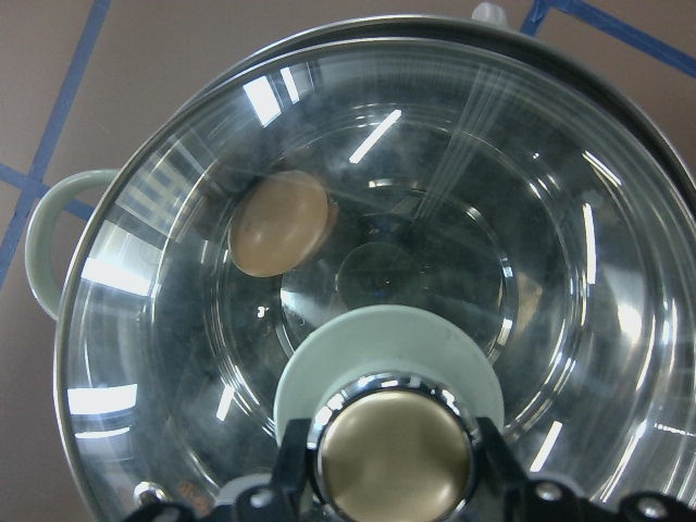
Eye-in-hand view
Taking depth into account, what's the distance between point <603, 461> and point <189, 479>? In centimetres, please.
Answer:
Looks like 17 cm.
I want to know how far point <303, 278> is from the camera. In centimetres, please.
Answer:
Close to 28 cm.
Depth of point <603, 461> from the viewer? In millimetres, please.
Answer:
Around 206 mm.
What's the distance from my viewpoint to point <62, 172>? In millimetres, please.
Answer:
321 mm, roughly.
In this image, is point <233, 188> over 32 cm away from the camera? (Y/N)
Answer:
N
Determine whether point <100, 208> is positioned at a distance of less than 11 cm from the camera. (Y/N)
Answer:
N
